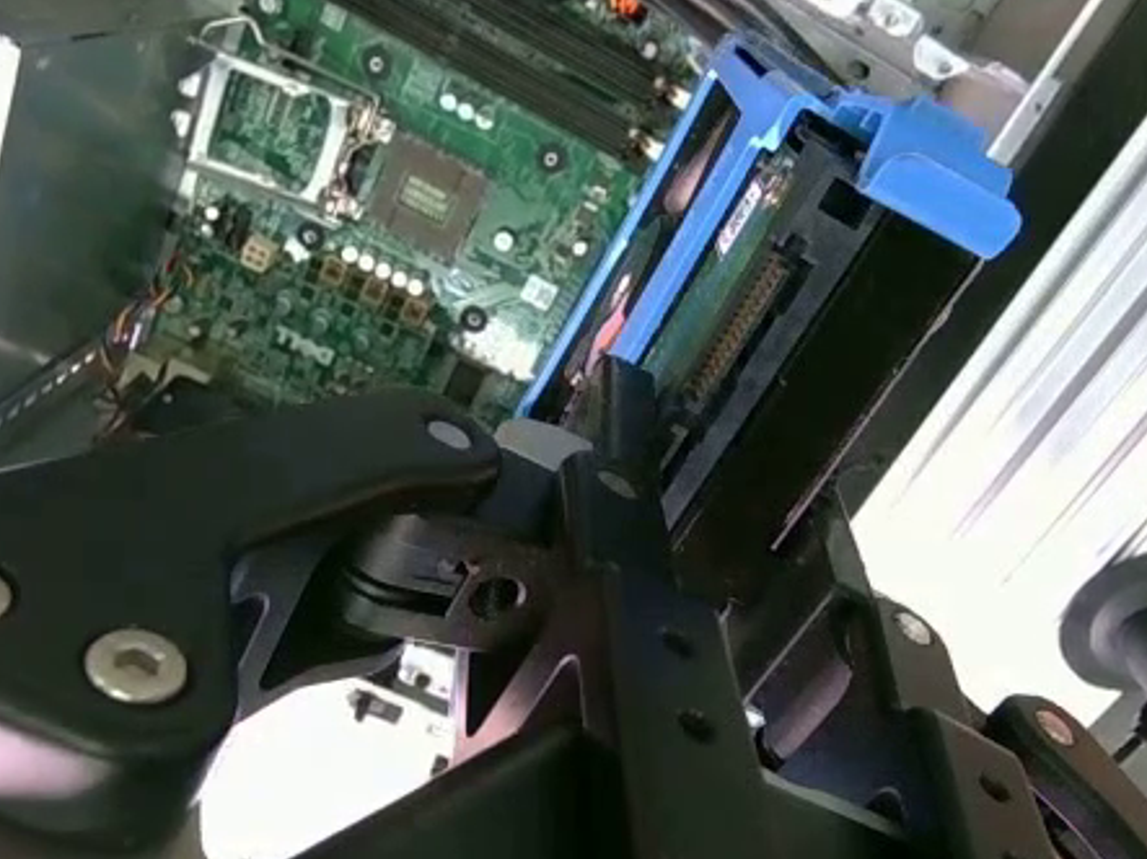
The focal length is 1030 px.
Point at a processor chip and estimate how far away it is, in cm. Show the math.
Position in the image: (428, 192)
Edge pixels: (378, 174), (473, 221)
Size in the image = √((473 - 378)² + (221 - 174)²) = 106 px
Actual size ≈ 4.2 cm
Depth = focal length · actual size / size in the image = 1030 · 4.2 / 106 = 40.8 cm
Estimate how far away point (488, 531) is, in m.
0.11
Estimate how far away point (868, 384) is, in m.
0.14
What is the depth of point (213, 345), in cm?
44.8
